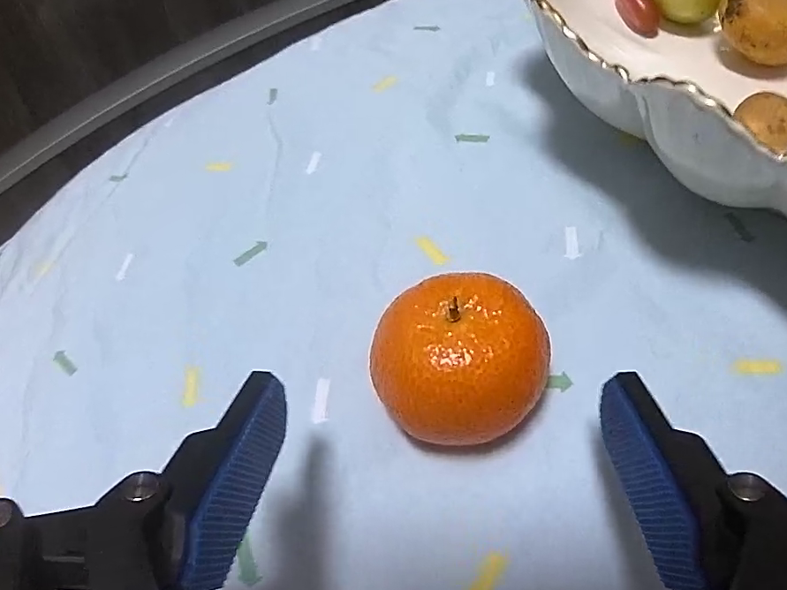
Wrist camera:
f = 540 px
Could you tell me the width of the loose mandarin? I need it in cm. Format: JSON
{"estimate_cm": 4.6}
For this image, determine the depth of the loose mandarin. I need it in cm. Format: JSON
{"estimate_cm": 12.5}
How far does the bench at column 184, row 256 sit from the loose mandarin at column 461, row 356? I need it in cm. Format: JSON
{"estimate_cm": 13.8}
